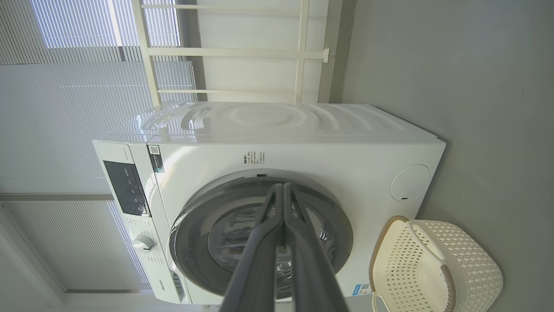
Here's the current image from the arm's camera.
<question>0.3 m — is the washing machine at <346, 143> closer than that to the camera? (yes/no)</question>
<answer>no</answer>
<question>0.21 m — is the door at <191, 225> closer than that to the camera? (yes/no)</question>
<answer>no</answer>
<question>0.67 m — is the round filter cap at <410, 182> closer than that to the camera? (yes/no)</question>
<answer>yes</answer>
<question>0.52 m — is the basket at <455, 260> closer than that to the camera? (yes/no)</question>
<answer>yes</answer>
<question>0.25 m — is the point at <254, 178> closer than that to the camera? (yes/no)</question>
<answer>no</answer>
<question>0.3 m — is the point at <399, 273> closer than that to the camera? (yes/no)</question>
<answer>no</answer>
